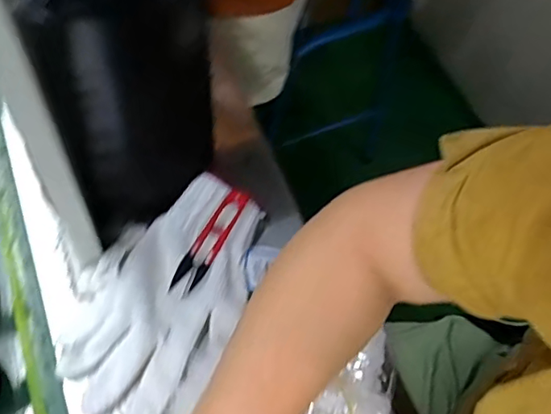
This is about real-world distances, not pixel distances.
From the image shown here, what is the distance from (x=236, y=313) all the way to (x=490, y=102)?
5.228 ft

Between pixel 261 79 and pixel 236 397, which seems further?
pixel 261 79

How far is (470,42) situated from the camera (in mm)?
1652

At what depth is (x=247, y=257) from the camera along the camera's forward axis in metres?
0.465

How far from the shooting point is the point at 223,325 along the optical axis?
428mm

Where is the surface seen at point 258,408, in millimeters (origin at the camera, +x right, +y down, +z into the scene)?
(-10, 114, 300)

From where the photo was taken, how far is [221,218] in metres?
0.473

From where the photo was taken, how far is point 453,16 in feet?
5.191

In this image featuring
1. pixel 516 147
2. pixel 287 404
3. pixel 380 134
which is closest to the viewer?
pixel 516 147

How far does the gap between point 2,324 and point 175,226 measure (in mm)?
190

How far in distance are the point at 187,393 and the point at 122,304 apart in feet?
0.306

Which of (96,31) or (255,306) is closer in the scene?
(255,306)

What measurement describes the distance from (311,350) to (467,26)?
1490 millimetres

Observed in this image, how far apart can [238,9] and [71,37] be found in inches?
17.95

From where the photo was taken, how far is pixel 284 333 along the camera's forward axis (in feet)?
1.038

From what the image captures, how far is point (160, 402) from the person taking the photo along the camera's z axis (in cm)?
39.6

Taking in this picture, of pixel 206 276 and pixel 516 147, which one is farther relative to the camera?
pixel 206 276

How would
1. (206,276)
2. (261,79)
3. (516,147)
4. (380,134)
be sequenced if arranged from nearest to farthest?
(516,147) < (206,276) < (261,79) < (380,134)

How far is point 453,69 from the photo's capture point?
5.675 ft

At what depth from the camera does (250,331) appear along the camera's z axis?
317 millimetres

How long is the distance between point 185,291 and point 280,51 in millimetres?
581

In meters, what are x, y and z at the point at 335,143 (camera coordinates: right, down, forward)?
(0.130, -0.142, 1.294)

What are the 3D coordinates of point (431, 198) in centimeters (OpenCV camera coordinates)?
(7.8, -0.3, 29.4)
